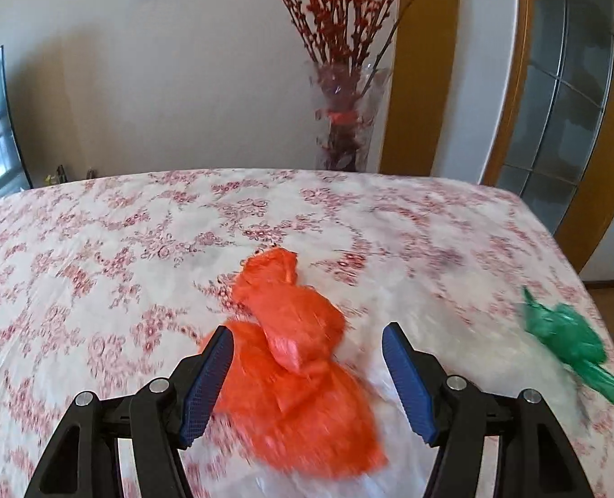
The range from the camera to the surface at (x=397, y=382) is 3.6 inches.
In camera coordinates, the crumpled orange plastic bag near (x=301, y=371) has a depth of 5.2 inches.
Of the two, the blurred white bag near (x=468, y=340) and the floral-covered table near (x=84, y=257), the farther is the floral-covered table.
The 3D distance between the crumpled orange plastic bag near (x=301, y=371) and the surface at (x=149, y=219) comes to 9.5 inches.
Out of the surface at (x=149, y=219) and the surface at (x=319, y=182), closest to the camera is the surface at (x=149, y=219).
When the surface at (x=306, y=118) and the surface at (x=124, y=247) are compared by camera distance, the farther is the surface at (x=306, y=118).
Along the camera's viewing axis, the surface at (x=211, y=236) is 9.9 inches out.
